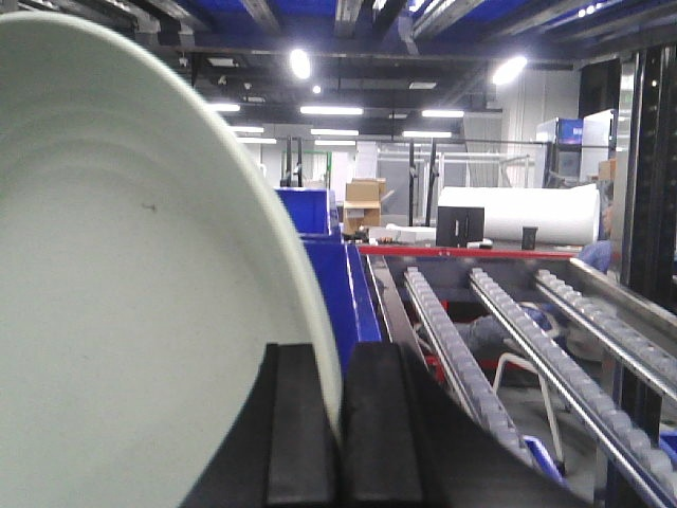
The distance between the lens and the spot at (77, 191) is eighteen centimetres.
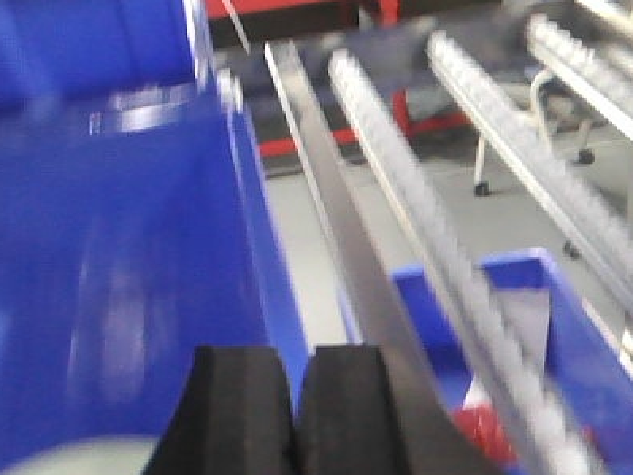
The distance between the lens and the long blue bin at (107, 262) is sixty-seven centimetres.
